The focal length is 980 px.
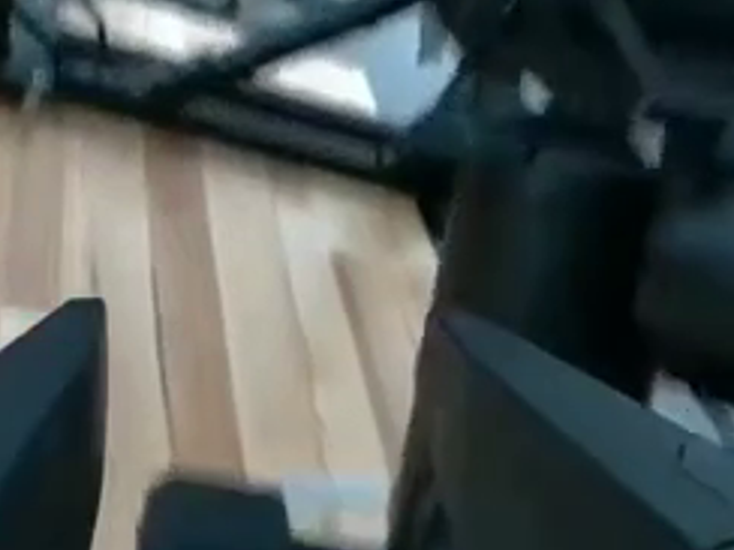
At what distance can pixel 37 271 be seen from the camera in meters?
0.528

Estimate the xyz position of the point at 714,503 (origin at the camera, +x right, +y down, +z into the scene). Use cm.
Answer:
(2.2, 1.5, 7.0)

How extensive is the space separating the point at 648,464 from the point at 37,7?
66.2 cm

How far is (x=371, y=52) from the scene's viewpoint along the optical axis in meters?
0.931

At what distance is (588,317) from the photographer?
237 mm

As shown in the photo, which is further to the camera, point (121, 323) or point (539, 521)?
point (121, 323)

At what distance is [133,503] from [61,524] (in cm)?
38.8

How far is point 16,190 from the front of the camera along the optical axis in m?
0.566

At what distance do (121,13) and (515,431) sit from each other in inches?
28.71

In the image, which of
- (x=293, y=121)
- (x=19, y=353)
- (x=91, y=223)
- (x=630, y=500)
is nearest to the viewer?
(x=630, y=500)

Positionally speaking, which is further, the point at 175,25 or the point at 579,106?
the point at 175,25

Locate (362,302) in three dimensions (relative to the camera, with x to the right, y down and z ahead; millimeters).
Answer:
(-6, 17, 657)

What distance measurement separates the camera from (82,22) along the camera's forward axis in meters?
0.697

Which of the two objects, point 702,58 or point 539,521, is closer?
point 539,521

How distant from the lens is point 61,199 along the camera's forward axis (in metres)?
0.582

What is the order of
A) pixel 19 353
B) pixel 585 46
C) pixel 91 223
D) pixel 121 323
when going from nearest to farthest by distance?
pixel 19 353 < pixel 585 46 < pixel 121 323 < pixel 91 223

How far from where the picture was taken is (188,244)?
0.611m

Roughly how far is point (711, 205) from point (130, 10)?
2.085 feet

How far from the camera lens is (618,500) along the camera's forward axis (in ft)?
0.232

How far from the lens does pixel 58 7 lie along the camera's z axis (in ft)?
2.281

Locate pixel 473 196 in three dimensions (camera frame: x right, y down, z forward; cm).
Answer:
(2.5, -2.0, 25.1)

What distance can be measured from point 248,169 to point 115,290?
7.34 inches

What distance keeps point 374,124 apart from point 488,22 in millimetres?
565
